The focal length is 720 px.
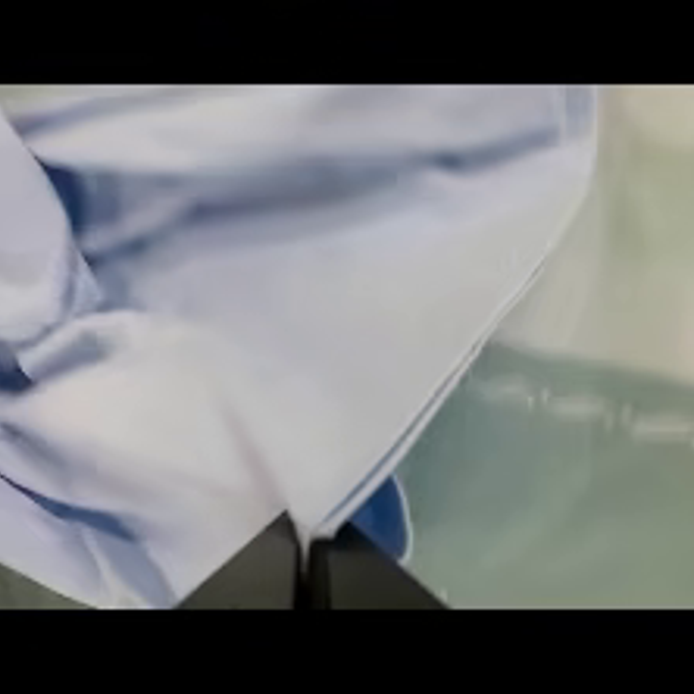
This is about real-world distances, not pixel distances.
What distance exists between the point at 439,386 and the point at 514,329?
1.73 inches

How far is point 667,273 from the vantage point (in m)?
0.314

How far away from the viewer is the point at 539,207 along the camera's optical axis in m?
0.336

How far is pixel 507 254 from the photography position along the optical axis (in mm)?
343

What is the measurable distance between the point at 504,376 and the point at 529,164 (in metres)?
0.097

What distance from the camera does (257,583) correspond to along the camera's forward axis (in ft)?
0.453

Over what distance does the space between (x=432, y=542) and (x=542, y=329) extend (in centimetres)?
11.5

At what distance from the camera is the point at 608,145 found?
320 millimetres

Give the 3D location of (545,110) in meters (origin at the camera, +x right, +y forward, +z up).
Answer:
(0.087, 0.328, 0.103)

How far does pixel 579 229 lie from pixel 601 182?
2.1cm

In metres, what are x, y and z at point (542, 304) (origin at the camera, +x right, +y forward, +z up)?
(0.089, 0.337, 0.019)

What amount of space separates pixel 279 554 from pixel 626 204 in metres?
0.235

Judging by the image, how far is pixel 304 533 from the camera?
0.570 feet

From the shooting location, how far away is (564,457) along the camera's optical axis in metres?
0.334

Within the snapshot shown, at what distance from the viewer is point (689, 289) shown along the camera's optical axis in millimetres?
311

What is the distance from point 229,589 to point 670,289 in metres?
0.250

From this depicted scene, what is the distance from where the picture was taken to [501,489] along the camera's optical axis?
343 millimetres

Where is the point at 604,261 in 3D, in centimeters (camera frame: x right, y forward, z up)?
(11.2, 32.3, 3.7)
